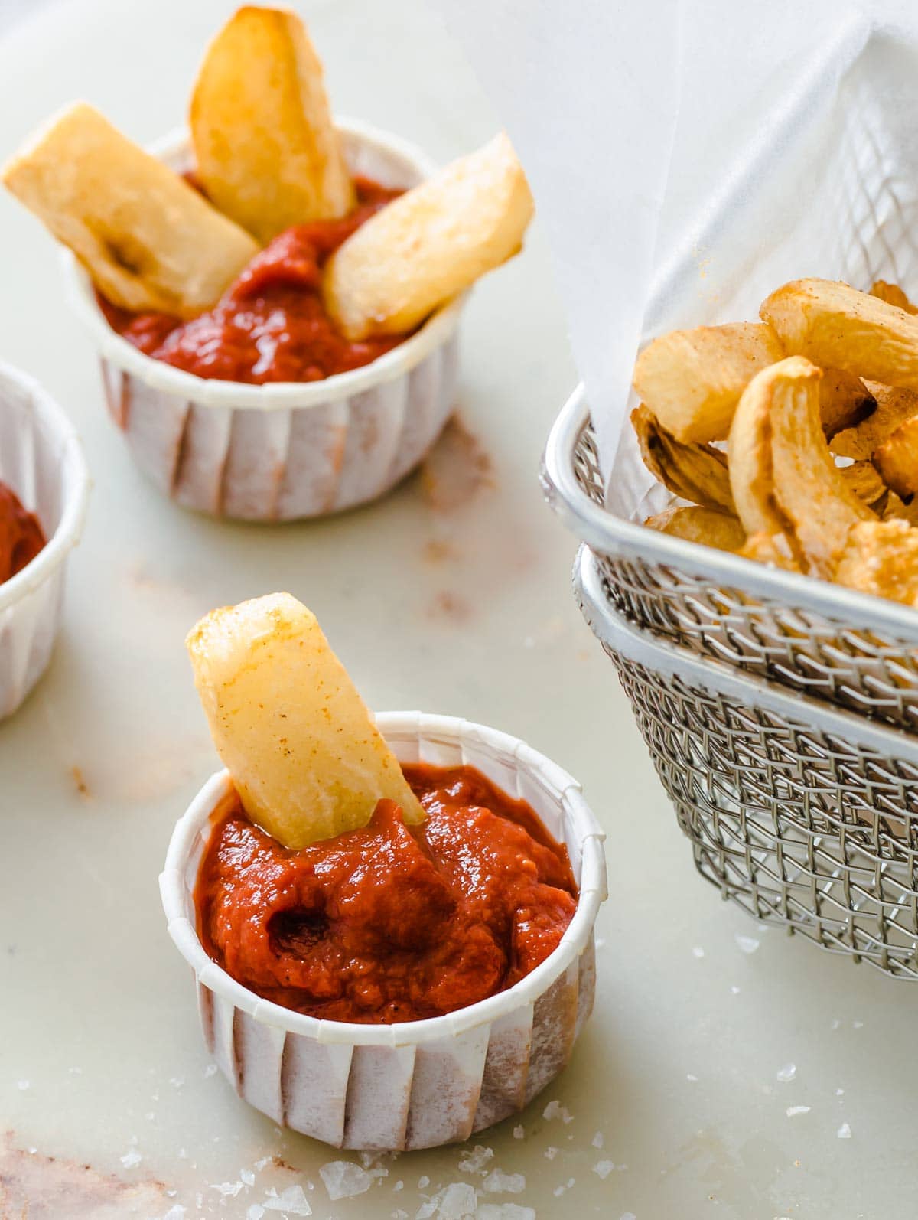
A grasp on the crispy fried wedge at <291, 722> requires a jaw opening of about 21 mm.
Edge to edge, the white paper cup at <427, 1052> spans 62 mm.
